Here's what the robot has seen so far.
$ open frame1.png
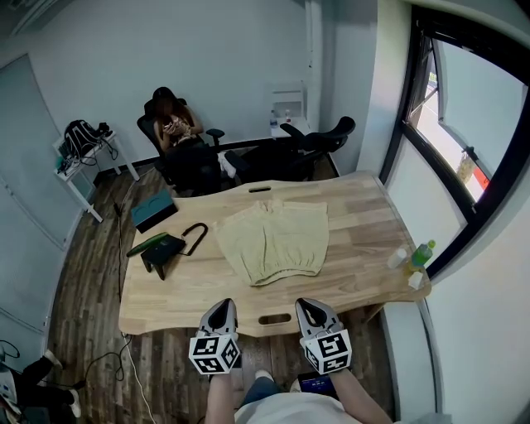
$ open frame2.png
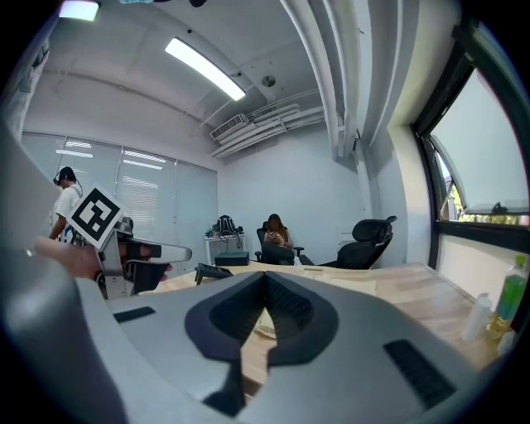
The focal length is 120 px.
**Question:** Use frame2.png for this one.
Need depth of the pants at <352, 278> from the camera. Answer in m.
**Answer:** 0.49 m

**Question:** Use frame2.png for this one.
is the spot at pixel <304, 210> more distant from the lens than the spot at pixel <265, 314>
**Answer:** yes

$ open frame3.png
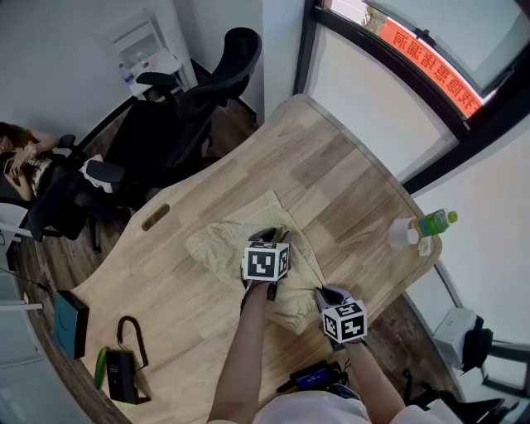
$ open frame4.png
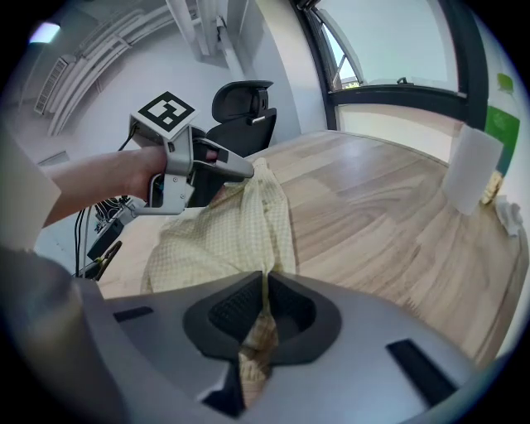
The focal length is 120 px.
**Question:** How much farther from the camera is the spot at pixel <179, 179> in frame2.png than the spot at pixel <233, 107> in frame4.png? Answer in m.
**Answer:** 1.73 m

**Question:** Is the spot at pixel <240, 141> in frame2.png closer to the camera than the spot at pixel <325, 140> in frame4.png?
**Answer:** no

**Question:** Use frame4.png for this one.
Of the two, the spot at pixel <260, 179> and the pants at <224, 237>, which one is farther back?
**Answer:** the spot at pixel <260, 179>

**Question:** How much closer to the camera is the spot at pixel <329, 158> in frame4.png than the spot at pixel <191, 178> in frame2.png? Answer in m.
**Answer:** 2.13 m

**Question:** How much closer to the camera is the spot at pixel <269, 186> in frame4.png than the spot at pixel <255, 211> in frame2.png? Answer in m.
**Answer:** 2.30 m

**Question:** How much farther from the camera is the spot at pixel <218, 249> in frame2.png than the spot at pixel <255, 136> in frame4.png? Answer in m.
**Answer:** 1.68 m

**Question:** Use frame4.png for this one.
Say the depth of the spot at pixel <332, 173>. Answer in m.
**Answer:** 0.20 m

